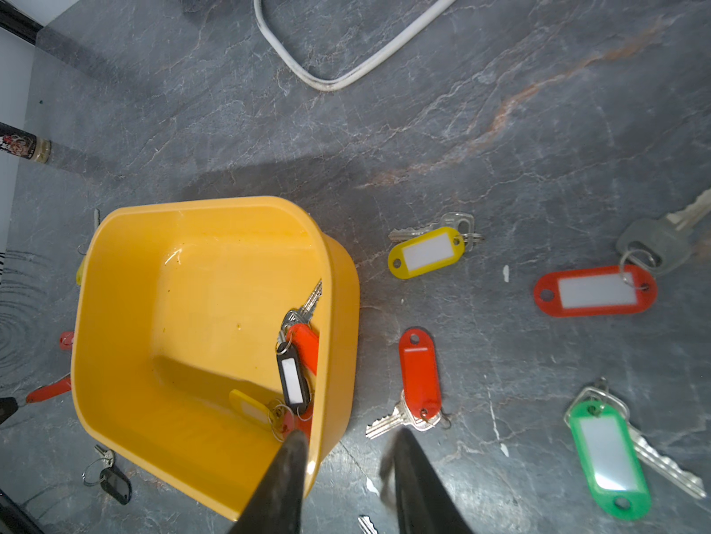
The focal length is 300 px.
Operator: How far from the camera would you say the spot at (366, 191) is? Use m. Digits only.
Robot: 0.215
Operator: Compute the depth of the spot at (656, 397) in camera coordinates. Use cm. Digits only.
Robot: 14.1
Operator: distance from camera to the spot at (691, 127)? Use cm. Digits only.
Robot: 14.4
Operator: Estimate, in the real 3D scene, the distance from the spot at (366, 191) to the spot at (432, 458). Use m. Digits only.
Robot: 0.166
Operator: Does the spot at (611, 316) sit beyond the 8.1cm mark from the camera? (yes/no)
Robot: yes
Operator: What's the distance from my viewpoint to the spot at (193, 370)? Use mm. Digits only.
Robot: 270
